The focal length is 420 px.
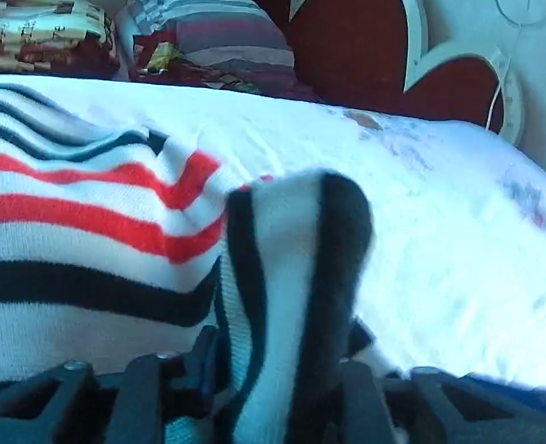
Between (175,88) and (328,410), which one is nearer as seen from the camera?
(328,410)

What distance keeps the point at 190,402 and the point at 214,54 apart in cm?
128.1

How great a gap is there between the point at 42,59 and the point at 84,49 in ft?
0.404

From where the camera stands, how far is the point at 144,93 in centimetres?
44.0

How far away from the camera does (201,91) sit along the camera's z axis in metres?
0.499

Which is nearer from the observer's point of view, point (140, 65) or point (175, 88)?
point (175, 88)

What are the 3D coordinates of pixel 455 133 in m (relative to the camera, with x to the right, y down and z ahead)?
(0.350, -0.170, 0.750)

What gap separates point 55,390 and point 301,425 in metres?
0.057

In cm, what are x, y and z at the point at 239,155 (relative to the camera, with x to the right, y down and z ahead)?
(-3.0, -6.1, 38.9)

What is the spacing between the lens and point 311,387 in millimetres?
90

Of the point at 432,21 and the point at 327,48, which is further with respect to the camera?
the point at 327,48

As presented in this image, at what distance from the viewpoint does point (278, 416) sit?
9.0cm

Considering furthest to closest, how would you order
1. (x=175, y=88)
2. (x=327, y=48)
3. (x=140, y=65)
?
1. (x=327, y=48)
2. (x=140, y=65)
3. (x=175, y=88)

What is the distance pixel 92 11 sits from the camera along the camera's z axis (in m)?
1.192

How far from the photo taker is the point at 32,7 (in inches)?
43.39

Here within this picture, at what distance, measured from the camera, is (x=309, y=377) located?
0.091m

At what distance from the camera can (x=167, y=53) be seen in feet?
3.882

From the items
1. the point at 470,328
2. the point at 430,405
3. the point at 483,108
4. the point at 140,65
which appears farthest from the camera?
the point at 140,65

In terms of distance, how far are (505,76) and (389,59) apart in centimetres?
42.0

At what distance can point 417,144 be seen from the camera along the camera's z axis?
0.631 meters

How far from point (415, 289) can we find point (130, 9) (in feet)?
5.114

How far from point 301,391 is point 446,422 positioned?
34mm

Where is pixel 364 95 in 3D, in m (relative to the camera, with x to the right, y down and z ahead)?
(0.310, -0.427, 1.366)
